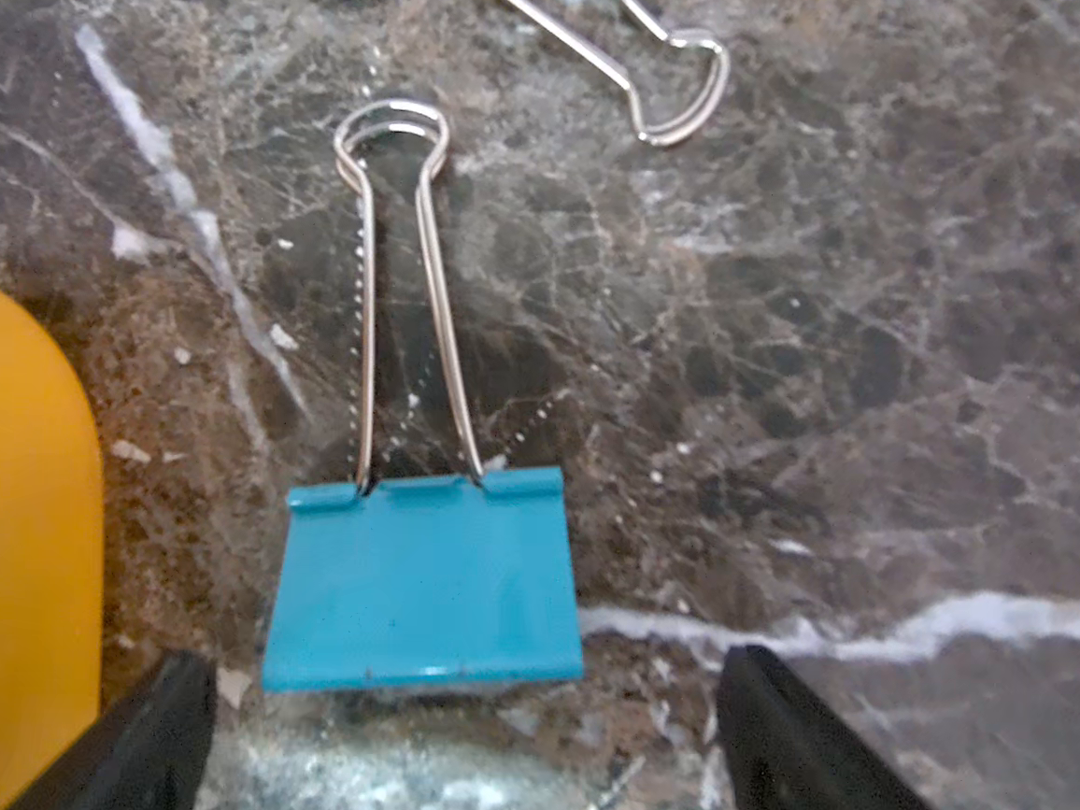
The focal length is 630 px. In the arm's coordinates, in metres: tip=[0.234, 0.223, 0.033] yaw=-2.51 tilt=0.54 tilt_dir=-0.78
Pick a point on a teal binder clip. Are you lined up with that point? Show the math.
Teal binder clip: pixel (428, 571)
Where the gripper would land: (459, 686)
Offset right in the picture ≈ -0.006 m
Offset up in the picture ≈ 0.013 m
Picture right, in the arm's axes = (cos(yaw), sin(yaw)) = (cos(-2.51), sin(-2.51)) = (-0.807, -0.590)
Picture up, in the arm's axes = (-sin(yaw), cos(yaw)) = (0.590, -0.807)
Move = offset right × picture right + offset up × picture up = -0.006 × (-0.807, -0.590) + 0.013 × (0.590, -0.807) = (0.013, -0.007) m
Target = tip + move = (0.234, 0.223) + (0.013, -0.007) = (0.247, 0.216) m
Length of the move = √(0.013² + (-0.007)²) = 0.015 m
Lined up (within 0.02 m)? 0.015 < 0.02, so yes
